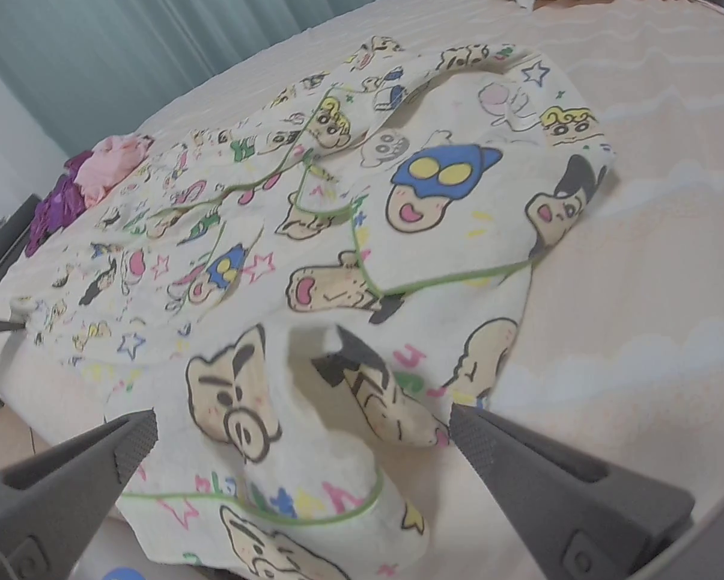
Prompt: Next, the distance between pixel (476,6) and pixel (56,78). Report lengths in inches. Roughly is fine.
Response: ~99 in

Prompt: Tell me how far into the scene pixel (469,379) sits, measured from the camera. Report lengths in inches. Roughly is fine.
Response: Depth: 4 in.

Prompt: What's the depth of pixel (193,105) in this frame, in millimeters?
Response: Somewhere near 769 mm.

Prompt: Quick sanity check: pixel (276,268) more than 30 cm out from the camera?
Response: no

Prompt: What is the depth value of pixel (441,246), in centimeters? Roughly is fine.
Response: Approximately 13 cm.

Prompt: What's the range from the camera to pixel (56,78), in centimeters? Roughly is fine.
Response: Its depth is about 113 cm.

